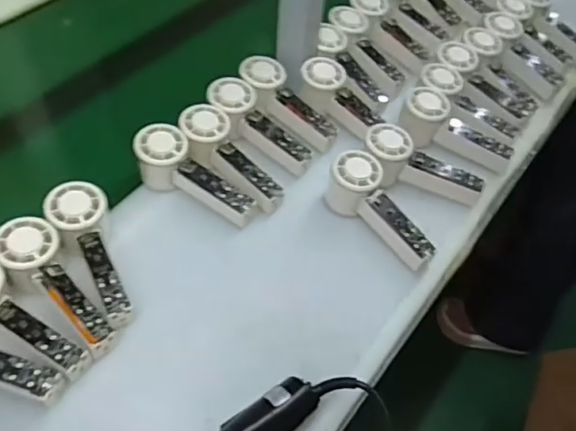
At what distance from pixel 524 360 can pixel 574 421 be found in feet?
1.159

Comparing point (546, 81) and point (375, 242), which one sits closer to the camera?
point (375, 242)

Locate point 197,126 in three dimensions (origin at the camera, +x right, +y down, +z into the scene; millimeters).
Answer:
(-102, -101, 639)

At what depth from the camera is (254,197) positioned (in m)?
0.622

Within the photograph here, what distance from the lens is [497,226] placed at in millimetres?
1295

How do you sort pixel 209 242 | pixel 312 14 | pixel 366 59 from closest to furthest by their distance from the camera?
pixel 209 242
pixel 312 14
pixel 366 59

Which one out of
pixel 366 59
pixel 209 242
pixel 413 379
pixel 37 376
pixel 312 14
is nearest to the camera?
pixel 37 376

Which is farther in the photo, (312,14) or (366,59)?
(366,59)

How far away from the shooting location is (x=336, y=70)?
2.396ft

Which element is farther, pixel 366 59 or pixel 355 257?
pixel 366 59

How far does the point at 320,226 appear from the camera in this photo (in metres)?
0.633

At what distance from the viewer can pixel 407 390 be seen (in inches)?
44.82

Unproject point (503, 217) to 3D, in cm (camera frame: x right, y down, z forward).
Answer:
(49.5, 0.6, 128.4)

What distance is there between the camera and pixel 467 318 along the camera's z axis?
139.5 cm

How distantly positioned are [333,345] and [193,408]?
14.7 centimetres

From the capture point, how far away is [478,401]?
1.325 m

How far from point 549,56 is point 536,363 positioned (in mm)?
751

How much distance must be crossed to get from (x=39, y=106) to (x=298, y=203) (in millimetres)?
396

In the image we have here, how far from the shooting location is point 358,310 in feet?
1.894

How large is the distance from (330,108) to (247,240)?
22.3 centimetres

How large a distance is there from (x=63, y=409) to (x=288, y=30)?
0.498 meters

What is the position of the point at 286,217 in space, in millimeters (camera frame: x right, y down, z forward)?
(-1, 3, 635)

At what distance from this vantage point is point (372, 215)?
618 millimetres
